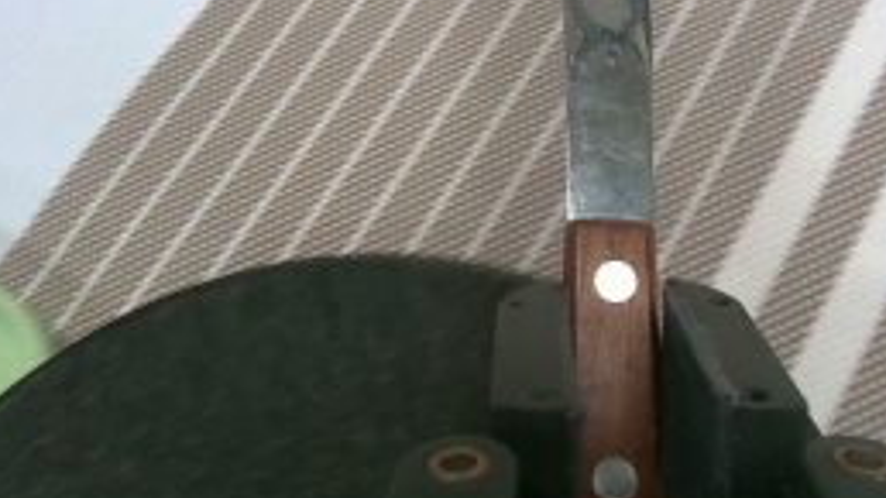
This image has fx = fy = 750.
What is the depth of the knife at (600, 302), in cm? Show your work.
True size ≈ 1.0 cm
Opposite edges: (571, 302), (654, 302)
Size in the image = 654 - 571 = 83 px
Distance = focal length · true size / size in the image = 750 · 1.0 / 83 = 9.0 cm
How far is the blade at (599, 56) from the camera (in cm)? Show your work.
True size ≈ 1.1 cm
Opposite edges: (568, 57), (651, 56)
Size in the image = √((651 - 568)² + (57 - 56)²) = 83 px
Distance = focal length · true size / size in the image = 750 · 1.1 / 83 = 9.9 cm
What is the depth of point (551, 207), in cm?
17.0
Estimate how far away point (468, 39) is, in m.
0.187
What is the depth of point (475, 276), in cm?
14.1
